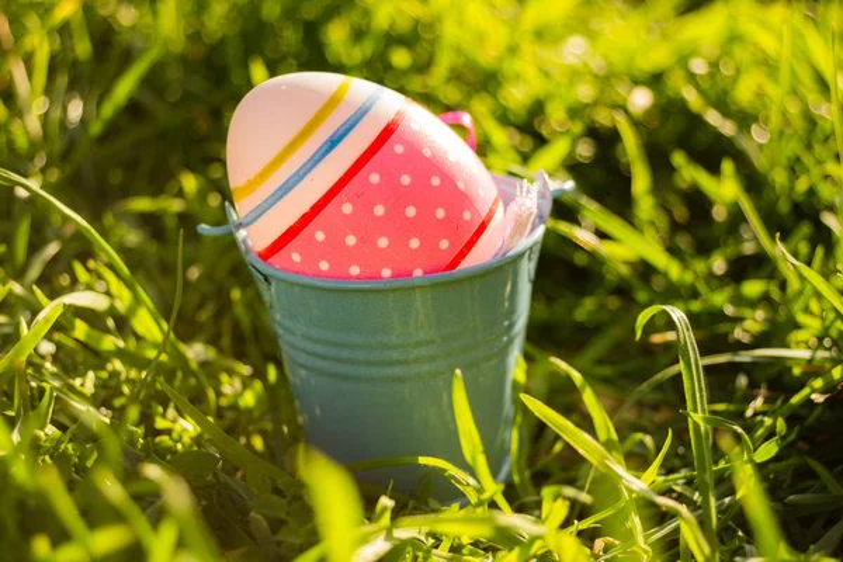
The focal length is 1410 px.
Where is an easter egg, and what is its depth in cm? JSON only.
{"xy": [356, 181], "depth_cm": 33.2}
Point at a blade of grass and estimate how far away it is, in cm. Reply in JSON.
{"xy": [697, 409], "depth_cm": 32.1}
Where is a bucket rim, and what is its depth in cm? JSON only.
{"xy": [395, 281], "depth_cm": 33.2}
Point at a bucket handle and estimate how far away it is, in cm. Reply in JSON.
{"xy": [247, 249], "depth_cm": 35.5}
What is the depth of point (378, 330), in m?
0.34
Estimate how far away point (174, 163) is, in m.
0.49
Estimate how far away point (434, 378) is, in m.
0.35
